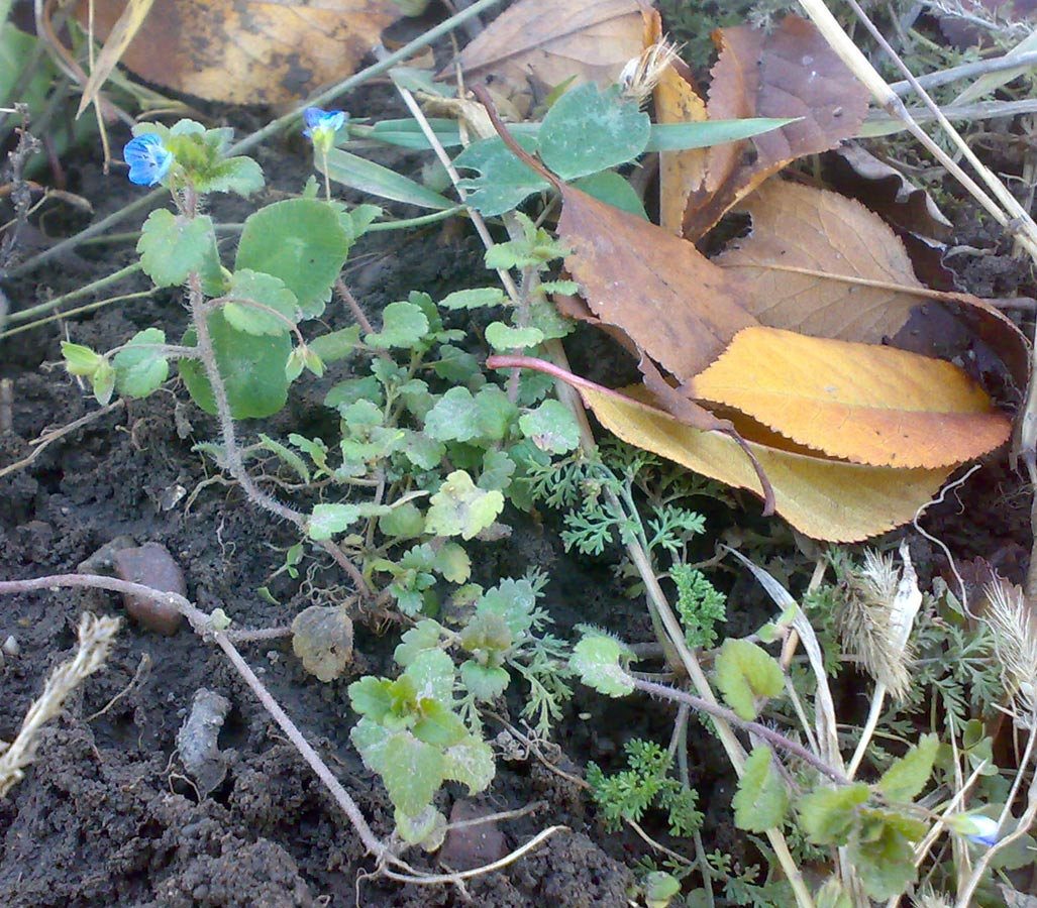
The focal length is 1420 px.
Query: What's the biggest dimension of the brown pebble seen at (x=154, y=577)? Measure in centimetres. Number only.
Result: 1.7
Query: How wide is the plant stem seen at (x=231, y=437), so I know how far to open the claw? Measure in centimetres. Number only.
Result: 0.2
Query: For a 2 cm opening, is the small stone seen at (x=204, y=742) narrow enough?
Result: Yes.
